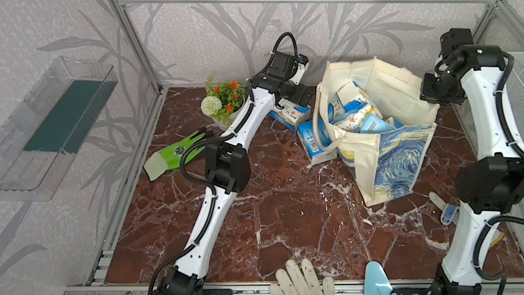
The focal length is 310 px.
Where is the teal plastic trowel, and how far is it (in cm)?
(378, 288), 77.2 cm
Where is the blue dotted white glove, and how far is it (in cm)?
(442, 206), 90.5 cm
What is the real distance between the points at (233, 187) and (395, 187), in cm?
49.9
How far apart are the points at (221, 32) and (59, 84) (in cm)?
51.0
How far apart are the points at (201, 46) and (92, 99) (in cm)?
50.1
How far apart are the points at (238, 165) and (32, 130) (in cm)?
45.6
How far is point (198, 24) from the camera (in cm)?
105.9
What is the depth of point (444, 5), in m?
1.010
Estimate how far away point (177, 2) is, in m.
0.998
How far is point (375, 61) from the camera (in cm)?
90.2
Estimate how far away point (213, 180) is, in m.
0.713
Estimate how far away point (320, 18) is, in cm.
105.1
